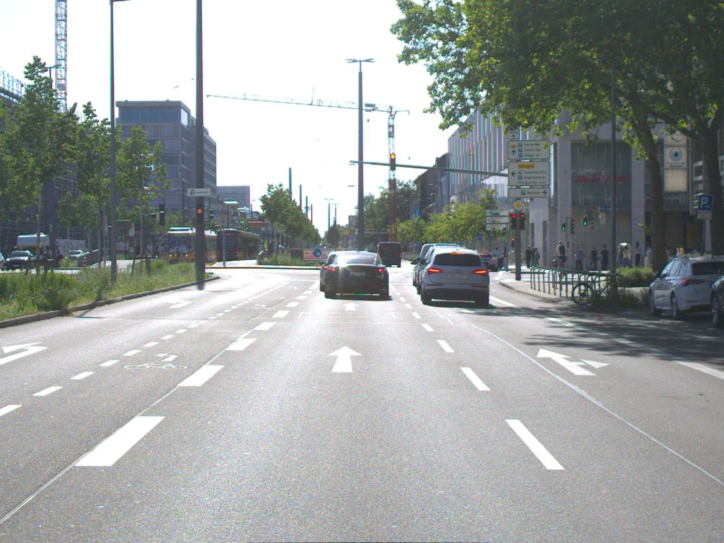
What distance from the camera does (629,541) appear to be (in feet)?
26.3

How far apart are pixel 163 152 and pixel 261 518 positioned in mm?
51792

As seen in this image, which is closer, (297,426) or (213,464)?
(213,464)

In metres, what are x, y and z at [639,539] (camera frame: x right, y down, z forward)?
(1.43, 1.38, 8.03)

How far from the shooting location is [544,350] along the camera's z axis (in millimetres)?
22386

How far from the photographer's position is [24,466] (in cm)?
1035

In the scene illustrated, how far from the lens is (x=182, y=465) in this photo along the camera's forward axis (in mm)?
10573

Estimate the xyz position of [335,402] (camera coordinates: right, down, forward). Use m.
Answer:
(-0.25, 1.23, 14.74)

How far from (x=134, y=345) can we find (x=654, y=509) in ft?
45.4

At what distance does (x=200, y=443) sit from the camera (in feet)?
37.9

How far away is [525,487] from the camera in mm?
9719

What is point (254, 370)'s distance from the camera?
18204 millimetres

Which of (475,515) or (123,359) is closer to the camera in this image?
(475,515)

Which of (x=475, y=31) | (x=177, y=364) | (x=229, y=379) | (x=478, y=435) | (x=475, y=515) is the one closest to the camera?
(x=475, y=515)

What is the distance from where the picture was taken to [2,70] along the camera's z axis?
3029cm

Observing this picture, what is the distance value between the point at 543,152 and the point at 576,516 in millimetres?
66956

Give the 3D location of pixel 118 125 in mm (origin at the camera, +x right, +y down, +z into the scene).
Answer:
(-7668, -4582, 48831)

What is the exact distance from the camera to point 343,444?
1166 cm

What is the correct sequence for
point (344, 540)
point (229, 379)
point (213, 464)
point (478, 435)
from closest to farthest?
1. point (344, 540)
2. point (213, 464)
3. point (478, 435)
4. point (229, 379)

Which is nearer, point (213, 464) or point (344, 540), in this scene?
point (344, 540)

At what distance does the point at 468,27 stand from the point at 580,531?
152 feet

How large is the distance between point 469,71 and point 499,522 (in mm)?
43718

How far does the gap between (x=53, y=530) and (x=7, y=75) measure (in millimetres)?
23199
